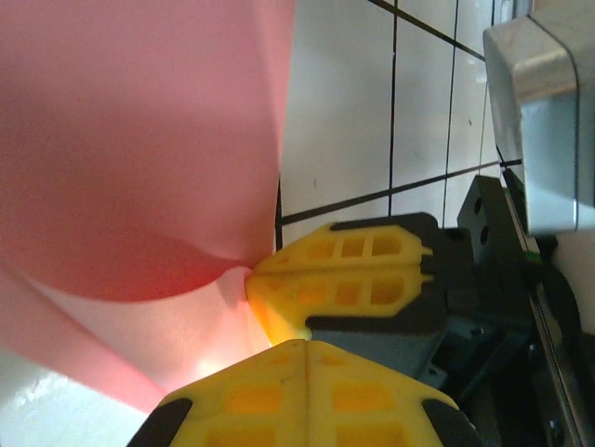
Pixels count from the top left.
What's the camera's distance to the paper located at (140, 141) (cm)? 10.2 cm.
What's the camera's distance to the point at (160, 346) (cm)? 11.5 cm.
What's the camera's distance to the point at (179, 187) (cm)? 11.4 cm.
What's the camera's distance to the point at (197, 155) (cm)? 11.7 cm.
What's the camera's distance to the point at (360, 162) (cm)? 19.3 cm.
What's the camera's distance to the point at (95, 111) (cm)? 9.2 cm.
